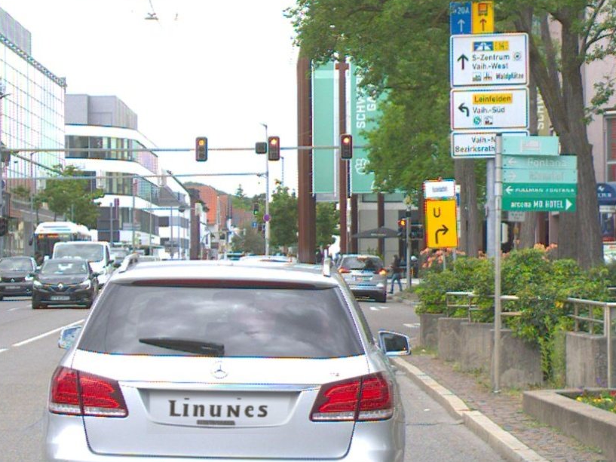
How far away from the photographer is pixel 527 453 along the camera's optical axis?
1984 centimetres

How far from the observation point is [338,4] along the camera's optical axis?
52103mm

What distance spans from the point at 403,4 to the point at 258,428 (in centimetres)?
4133

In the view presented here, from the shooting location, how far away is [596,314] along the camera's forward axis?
1089 inches

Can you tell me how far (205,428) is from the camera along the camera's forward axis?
1193 centimetres

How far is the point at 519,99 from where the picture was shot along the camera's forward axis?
48968mm

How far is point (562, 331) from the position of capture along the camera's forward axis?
92.7 ft

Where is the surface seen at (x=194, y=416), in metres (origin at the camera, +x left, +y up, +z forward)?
(0.53, -0.86, 12.02)

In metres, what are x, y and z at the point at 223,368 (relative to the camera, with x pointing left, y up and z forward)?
(0.39, -0.63, 11.97)

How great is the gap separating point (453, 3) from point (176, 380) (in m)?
39.9

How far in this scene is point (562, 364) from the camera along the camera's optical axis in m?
28.4

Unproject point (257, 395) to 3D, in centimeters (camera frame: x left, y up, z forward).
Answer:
(23, -75, 1194)

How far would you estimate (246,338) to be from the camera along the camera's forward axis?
39.7 feet

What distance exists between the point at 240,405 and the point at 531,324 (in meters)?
20.9

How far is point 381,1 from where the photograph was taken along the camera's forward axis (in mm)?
51615
